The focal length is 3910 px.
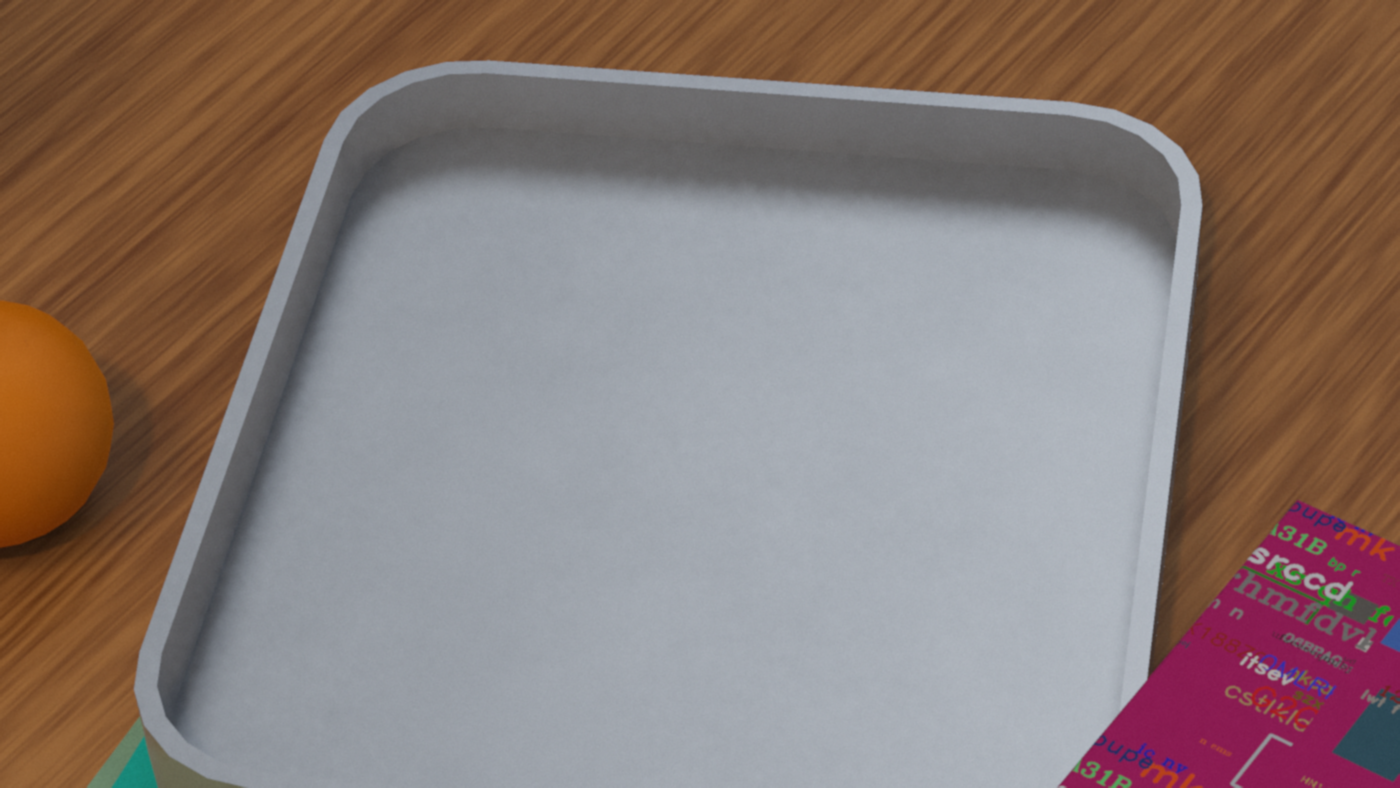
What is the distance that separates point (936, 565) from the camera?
3.022 ft

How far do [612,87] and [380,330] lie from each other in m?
0.094

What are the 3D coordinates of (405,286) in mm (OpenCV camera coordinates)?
(-75, -27, 1000)

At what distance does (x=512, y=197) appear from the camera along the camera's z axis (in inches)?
40.25

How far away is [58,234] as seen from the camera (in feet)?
3.366

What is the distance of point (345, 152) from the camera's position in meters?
1.016

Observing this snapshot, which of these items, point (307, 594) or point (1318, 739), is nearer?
point (1318, 739)

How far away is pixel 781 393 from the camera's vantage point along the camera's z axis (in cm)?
96.5

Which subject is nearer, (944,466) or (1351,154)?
(944,466)

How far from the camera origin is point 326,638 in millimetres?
914

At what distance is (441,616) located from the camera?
3.009 ft

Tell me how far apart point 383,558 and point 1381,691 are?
0.251 m

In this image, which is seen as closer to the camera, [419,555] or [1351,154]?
[419,555]

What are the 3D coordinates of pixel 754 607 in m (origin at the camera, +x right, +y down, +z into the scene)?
(0.013, 0.050, 0.914)

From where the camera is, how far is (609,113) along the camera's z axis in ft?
3.387

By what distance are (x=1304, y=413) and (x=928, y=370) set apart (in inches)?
3.65

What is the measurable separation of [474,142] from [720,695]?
20.8cm
